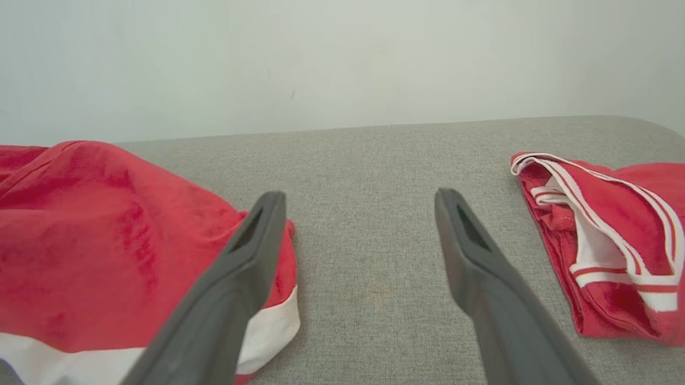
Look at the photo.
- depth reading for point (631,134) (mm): 393
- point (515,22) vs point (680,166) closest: point (680,166)
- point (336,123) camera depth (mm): 668
